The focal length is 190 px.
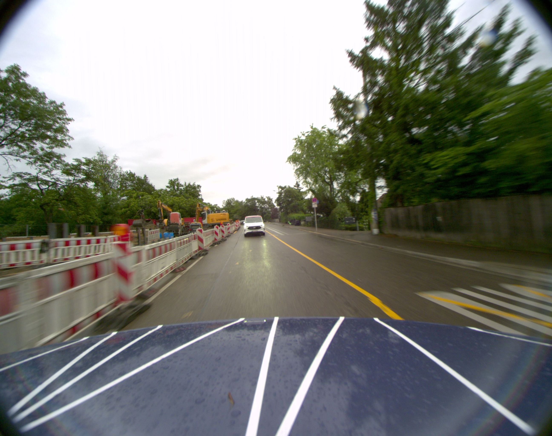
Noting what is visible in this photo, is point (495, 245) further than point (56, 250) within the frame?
No

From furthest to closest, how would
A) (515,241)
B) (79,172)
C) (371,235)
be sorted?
(79,172)
(371,235)
(515,241)

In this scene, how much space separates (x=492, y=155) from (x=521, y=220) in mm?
2251

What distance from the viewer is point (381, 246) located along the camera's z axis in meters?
8.90

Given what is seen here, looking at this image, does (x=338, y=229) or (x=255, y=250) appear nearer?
(x=255, y=250)

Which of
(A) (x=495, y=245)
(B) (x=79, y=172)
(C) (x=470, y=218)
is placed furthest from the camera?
(B) (x=79, y=172)

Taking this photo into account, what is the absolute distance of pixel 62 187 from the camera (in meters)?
22.0

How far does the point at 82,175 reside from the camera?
22.5 metres

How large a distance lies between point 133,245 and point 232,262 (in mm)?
11643

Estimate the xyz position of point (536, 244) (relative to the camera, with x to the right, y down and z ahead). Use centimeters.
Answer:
(741, 68, 553)

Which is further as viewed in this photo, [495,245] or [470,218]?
[470,218]

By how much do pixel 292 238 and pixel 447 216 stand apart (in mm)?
8975

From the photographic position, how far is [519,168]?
5625mm

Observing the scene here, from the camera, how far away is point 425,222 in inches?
352

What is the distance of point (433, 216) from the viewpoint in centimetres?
854

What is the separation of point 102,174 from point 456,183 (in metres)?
32.4

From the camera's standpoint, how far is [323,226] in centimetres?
2220

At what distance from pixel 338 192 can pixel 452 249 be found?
67.8 feet

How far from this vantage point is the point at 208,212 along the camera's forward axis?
91.4 feet

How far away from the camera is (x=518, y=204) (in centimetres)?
583

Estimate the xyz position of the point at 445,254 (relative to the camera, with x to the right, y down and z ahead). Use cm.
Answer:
(578, 119, 665)

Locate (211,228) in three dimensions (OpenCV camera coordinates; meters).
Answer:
(-9.37, 1.18, 27.51)

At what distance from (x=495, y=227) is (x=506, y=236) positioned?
395mm
